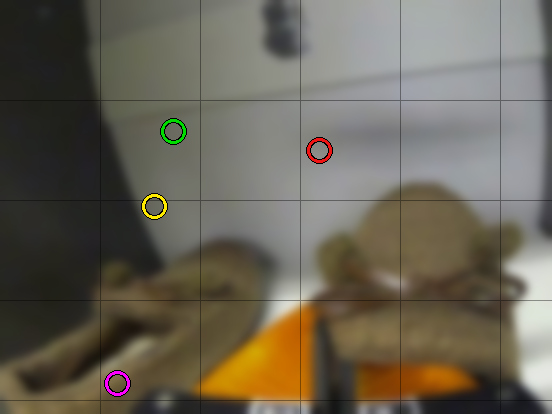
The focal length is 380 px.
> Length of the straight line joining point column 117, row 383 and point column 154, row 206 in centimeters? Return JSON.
{"estimate_cm": 19.6}
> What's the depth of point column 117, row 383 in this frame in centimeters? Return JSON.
{"estimate_cm": 14.1}
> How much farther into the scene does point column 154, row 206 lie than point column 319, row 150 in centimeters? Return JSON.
{"estimate_cm": 5.4}
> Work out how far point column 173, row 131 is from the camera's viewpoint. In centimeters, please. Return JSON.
{"estimate_cm": 27.3}
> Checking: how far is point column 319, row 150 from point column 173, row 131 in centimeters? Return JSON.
{"estimate_cm": 11.0}
